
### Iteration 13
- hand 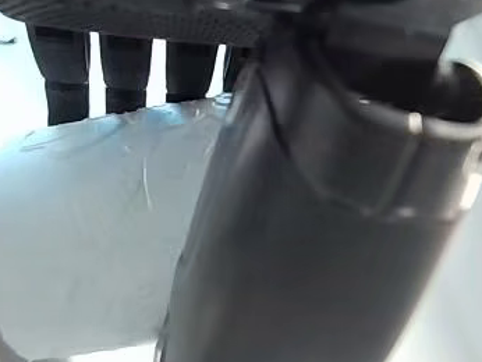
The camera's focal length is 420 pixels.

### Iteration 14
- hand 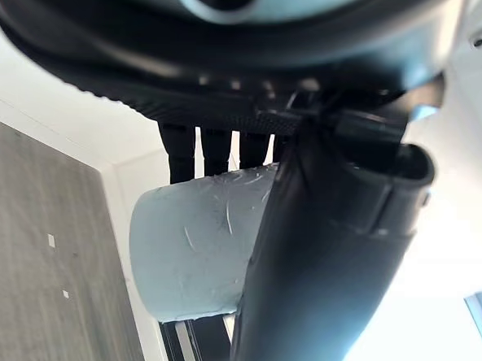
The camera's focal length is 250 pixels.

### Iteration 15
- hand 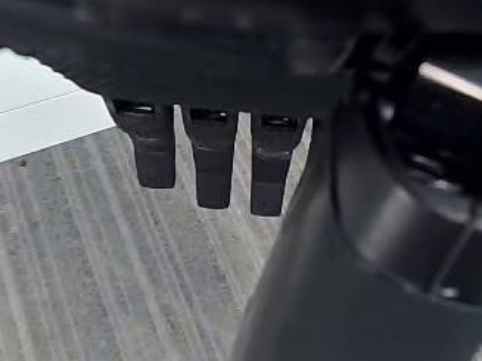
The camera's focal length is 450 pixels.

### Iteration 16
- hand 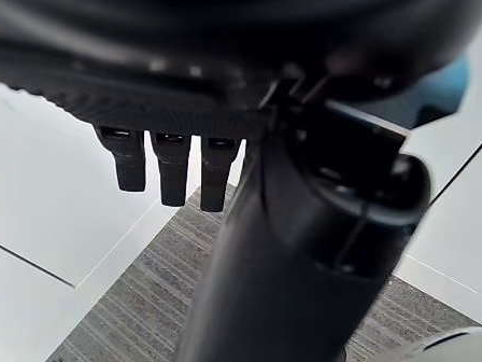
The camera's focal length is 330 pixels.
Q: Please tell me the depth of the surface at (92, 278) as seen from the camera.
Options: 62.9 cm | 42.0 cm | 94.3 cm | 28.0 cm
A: 62.9 cm
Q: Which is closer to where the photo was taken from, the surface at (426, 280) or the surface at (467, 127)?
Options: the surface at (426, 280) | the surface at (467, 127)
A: the surface at (467, 127)
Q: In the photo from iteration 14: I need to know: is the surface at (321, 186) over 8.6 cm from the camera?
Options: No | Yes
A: No
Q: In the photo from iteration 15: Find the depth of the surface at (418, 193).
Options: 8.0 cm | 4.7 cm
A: 4.7 cm
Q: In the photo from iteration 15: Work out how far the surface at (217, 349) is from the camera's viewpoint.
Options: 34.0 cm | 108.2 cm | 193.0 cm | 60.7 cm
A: 60.7 cm
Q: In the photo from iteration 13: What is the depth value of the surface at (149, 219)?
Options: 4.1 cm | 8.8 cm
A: 8.8 cm
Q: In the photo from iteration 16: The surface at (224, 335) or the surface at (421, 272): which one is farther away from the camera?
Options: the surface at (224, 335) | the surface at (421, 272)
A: the surface at (421, 272)
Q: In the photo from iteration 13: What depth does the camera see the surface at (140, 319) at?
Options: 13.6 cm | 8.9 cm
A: 8.9 cm
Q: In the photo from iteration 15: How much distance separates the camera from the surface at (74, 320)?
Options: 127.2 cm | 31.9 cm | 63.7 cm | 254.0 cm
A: 63.7 cm
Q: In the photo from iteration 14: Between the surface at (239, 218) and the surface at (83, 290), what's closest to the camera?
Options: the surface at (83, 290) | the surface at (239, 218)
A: the surface at (239, 218)
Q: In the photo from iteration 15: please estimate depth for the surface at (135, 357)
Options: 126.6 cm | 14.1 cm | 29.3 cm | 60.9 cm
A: 60.9 cm
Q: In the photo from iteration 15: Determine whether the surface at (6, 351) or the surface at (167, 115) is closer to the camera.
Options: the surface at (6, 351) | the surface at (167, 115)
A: the surface at (167, 115)
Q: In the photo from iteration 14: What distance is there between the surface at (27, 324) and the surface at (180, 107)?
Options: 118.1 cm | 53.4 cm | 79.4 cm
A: 118.1 cm
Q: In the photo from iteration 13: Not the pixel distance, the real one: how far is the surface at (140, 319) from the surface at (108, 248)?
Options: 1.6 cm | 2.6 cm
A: 1.6 cm
